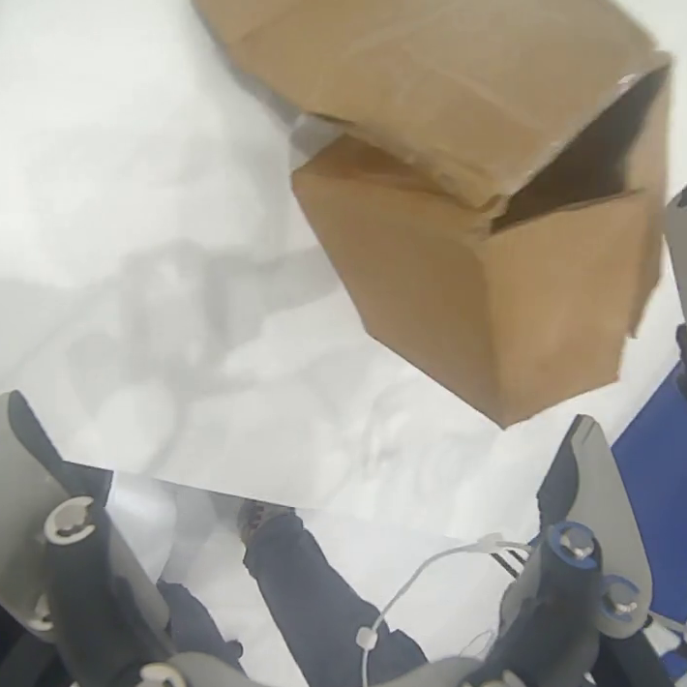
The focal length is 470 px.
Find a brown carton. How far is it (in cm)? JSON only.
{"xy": [485, 212], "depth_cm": 9.7}
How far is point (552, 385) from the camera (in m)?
0.141
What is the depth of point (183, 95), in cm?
12.6
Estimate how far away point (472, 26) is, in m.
0.105
